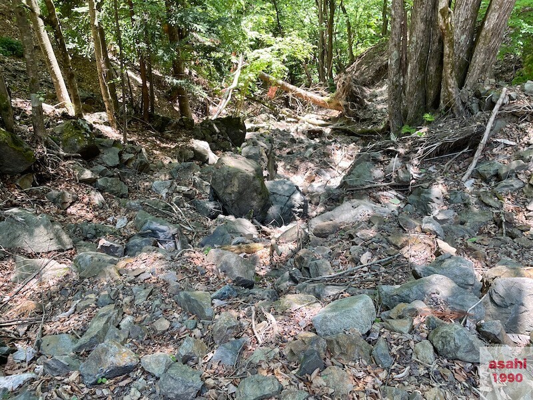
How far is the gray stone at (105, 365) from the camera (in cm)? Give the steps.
Edge pixels: (80, 373), (135, 355)
Actual size ≈ 38.6 cm
Size in pixels = sqrt((135 - 80)^2 + (373 - 355)^2) = 58 px
Focal length ≈ 350 px
Distance = focal length * actual size / size in pixels = 350 * 38.6 / 58 = 232.9 cm
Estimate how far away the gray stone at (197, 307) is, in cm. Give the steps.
Edge pixels: (175, 300), (211, 300)
Actual size ≈ 30.7 cm
Size in pixels = 211 - 175 = 36 px
Distance = focal length * actual size / size in pixels = 350 * 30.7 / 36 = 298.5 cm
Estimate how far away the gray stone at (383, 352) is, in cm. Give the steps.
Edge pixels: (379, 337), (389, 367)
Actual size ≈ 20.4 cm
Size in pixels = sqrt((389 - 379)^2 + (367 - 337)^2) = 32 px
Distance = focal length * actual size / size in pixels = 350 * 20.4 / 32 = 223.1 cm
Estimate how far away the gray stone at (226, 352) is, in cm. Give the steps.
Edge pixels: (241, 338), (226, 366)
Actual size ≈ 22.2 cm
Size in pixels = sqrt((241 - 226)^2 + (366 - 338)^2) = 32 px
Distance = focal length * actual size / size in pixels = 350 * 22.2 / 32 = 242.8 cm
